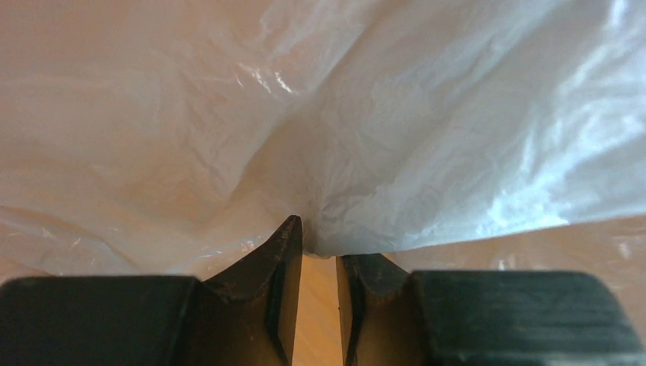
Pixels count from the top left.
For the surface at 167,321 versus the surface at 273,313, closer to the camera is the surface at 167,321.
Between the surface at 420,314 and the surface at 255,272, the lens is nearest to the surface at 420,314.
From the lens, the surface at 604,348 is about three centimetres away.
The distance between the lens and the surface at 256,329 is five centimetres.
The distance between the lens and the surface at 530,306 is three centimetres.
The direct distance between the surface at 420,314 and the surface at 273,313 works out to four centimetres.
